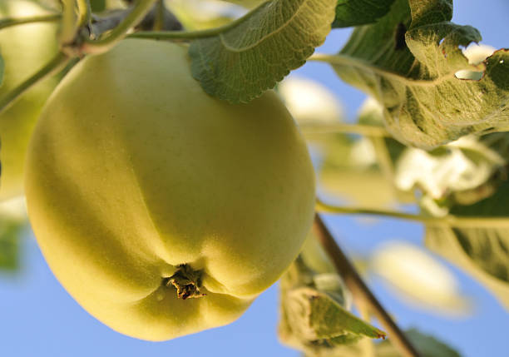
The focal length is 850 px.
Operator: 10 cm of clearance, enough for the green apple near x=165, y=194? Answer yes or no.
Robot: yes
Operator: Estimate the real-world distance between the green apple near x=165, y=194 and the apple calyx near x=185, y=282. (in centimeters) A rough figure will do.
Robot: 3 cm
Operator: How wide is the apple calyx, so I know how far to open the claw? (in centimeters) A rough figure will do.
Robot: 1 cm
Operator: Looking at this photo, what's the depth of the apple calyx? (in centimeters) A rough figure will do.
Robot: 23 cm
